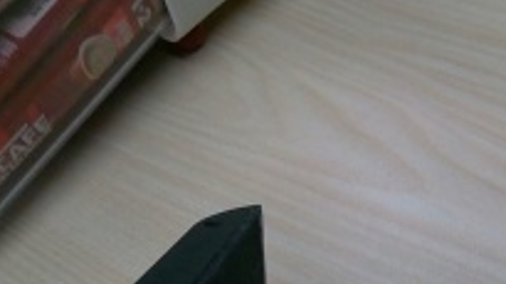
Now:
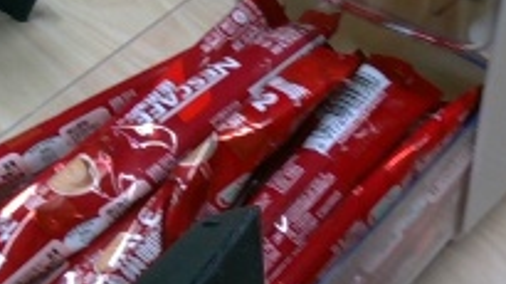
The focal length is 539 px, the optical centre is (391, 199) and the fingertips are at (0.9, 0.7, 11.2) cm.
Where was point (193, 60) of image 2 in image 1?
out of view
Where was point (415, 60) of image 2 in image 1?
out of view
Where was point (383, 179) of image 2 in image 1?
out of view
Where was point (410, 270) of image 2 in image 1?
[110, 67]
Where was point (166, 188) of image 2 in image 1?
out of view
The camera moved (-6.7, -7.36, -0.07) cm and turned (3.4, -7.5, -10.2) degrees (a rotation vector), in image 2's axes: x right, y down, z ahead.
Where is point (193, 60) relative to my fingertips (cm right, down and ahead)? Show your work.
Same point in image 1: out of view, so can't triangulate
Estimated depth ≈ 19.0 cm
Right of the camera = (x - centre x) · depth / focal length = (193 - 391) · 19.0 / 539 = -7.0 cm
Down from the camera = (y - centre y) · depth / focal length = (60 - 199) · 19.0 / 539 = -4.9 cm
From the fingertips = (right, down, depth) - fingertips = (-7.0, -4.9, 19.0) - (0.9, 0.7, 11.2) = (-7.9, -5.6, 7.8) cm
If I closed now, would that point be between the fingertips? no
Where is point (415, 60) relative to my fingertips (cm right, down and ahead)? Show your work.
Same point in image 1: out of view, so can't triangulate
Estimated depth ≈ 17.3 cm
Right of the camera = (x - centre x) · depth / focal length = (415 - 391) · 17.3 / 539 = 0.8 cm
Down from the camera = (y - centre y) · depth / focal length = (60 - 199) · 17.3 / 539 = -4.5 cm
From the fingertips = (right, down, depth) - fingertips = (0.8, -4.5, 17.3) - (0.9, 0.7, 11.2) = (-0.1, -5.2, 6.1) cm
If I closed now, would that point be between the fingertips? no
